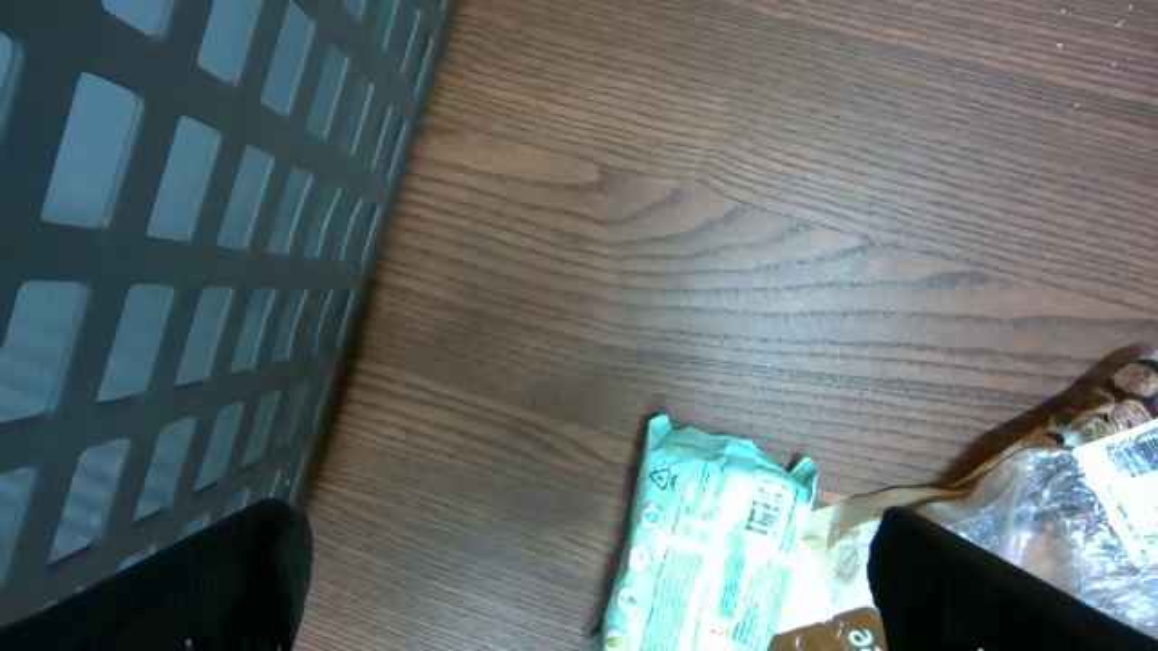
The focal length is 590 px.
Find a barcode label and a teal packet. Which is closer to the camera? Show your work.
Barcode label: pixel (1128, 462), depth ≈ 23.3 cm
Teal packet: pixel (721, 507), depth ≈ 25.7 cm
Depths: 23.3 < 25.7
Closer to the camera: barcode label
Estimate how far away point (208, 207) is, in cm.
15.4
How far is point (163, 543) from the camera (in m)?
0.179
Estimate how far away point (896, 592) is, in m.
0.088
